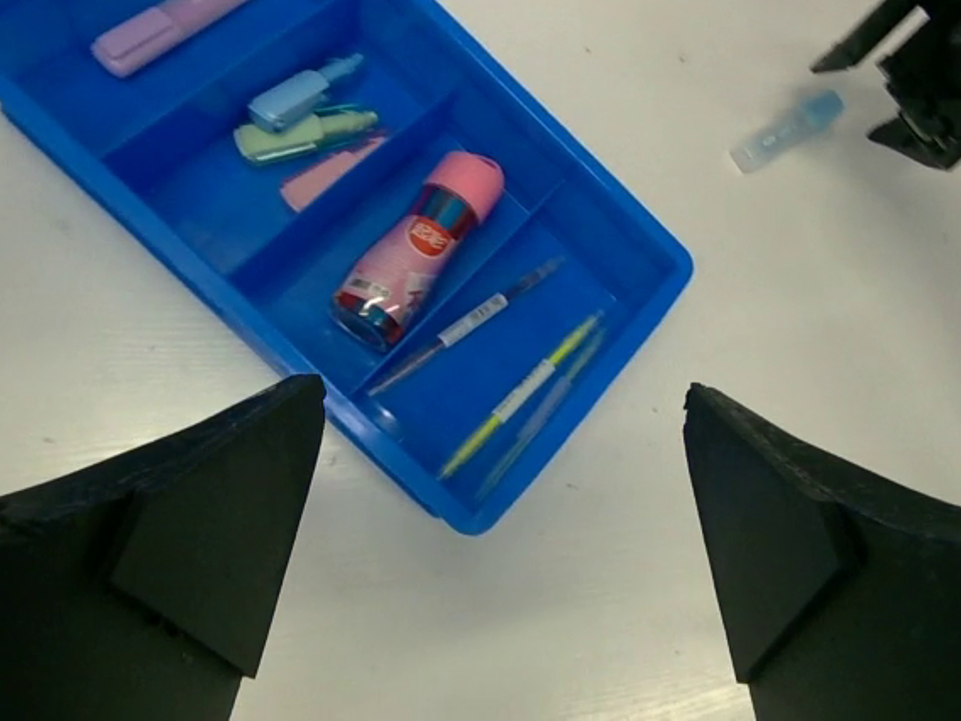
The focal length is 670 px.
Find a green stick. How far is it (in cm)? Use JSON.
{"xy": [307, 136], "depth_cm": 38.8}
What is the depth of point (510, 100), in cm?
36.7
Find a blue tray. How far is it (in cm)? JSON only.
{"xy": [653, 254], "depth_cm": 38.4}
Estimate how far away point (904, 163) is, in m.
0.572
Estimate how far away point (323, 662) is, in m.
0.347
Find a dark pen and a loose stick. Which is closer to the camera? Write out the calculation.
Dark pen: at (467, 324), depth ≈ 39.9 cm
Loose stick: at (787, 131), depth ≈ 51.9 cm
Comparison: 39.9 < 51.9
Answer: dark pen
